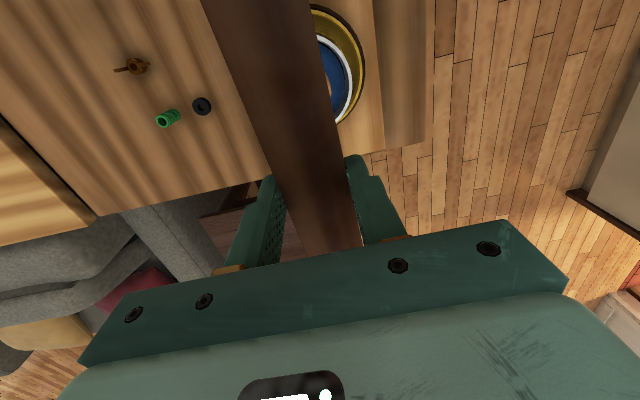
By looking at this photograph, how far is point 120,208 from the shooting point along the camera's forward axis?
0.460 metres

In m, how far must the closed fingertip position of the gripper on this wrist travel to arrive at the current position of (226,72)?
0.277

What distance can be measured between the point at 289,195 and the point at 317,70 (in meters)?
0.067

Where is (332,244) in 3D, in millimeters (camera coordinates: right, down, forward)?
(9, 30, 166)

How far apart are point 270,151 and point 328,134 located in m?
0.031

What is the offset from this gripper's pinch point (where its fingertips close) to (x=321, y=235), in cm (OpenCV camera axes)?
(0.4, 3.7, 0.9)

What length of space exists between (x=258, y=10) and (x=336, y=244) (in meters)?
0.131

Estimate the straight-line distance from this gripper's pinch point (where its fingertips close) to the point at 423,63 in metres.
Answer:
0.294

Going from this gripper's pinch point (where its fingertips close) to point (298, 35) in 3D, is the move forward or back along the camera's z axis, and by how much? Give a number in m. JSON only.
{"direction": "back", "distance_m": 0.053}

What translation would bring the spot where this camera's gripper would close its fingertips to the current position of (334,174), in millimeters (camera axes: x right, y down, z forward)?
(11, -1, -16)

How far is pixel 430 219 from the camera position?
1.502 metres

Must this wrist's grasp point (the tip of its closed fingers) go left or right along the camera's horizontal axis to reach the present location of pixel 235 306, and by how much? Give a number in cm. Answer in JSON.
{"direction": "left", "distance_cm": 1.8}

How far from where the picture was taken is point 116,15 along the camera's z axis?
0.300m

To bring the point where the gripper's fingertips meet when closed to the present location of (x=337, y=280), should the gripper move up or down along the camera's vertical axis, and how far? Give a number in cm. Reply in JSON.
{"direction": "down", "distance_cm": 3.3}

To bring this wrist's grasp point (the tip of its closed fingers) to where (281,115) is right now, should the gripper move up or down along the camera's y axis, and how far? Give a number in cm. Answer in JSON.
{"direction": "up", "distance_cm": 2.7}

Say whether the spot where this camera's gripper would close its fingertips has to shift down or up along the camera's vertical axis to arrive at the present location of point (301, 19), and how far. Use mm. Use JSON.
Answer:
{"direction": "up", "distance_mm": 58}

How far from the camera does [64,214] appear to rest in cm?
44.0

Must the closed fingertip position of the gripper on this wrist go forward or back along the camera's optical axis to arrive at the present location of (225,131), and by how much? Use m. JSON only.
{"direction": "forward", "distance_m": 0.231}

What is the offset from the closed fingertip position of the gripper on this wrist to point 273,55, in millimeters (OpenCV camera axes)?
(-16, -48, -49)

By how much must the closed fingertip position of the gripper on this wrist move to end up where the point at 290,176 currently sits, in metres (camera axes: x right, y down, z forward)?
(-0.013, 0.000, -0.016)
